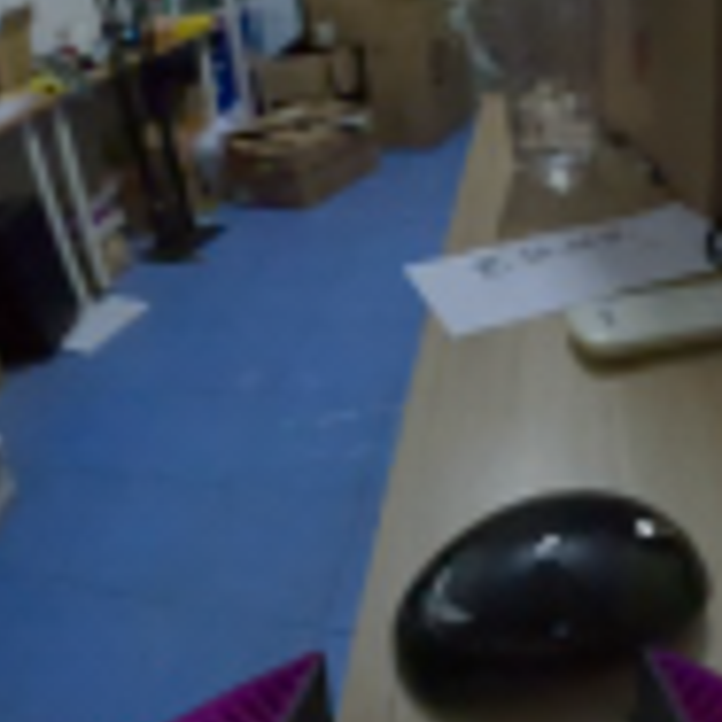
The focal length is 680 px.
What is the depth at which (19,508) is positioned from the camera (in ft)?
4.751

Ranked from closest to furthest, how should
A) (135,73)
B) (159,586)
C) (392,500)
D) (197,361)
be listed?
(392,500) → (159,586) → (197,361) → (135,73)

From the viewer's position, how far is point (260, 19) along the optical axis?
300.0 centimetres

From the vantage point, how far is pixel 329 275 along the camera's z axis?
213.3cm

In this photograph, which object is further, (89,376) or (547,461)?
(89,376)

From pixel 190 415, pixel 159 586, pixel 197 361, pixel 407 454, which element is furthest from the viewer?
pixel 197 361

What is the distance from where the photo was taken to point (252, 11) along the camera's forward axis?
2.963 m

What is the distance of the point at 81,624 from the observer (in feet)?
3.761

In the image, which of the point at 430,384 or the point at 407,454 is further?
the point at 430,384

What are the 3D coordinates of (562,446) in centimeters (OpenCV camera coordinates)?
(8.6, 3.6, 28.2)

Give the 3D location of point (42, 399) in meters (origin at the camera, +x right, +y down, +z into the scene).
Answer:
(-0.933, 0.097, 1.820)

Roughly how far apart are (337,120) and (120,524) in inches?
76.31

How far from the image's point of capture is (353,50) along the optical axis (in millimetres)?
3009

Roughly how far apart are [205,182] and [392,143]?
36.48 inches

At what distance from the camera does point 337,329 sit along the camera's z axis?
186.2 cm

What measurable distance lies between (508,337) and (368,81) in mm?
3016

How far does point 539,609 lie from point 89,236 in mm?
2319

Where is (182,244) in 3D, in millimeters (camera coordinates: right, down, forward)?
(-667, -431, 2431)

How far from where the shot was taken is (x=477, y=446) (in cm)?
29.2

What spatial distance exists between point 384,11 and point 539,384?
2.993 metres

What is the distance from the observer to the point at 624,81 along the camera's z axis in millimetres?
566

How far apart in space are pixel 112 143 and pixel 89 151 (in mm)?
131

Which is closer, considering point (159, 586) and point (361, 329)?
point (159, 586)
